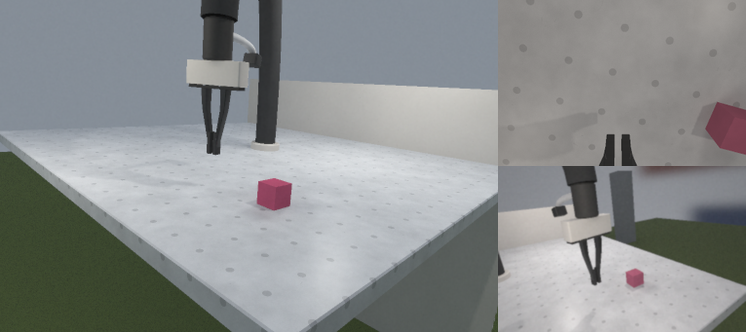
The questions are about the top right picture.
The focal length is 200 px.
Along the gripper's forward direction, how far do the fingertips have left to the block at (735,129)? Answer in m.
0.023 metres
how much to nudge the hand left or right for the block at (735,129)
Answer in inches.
4.9 inches right
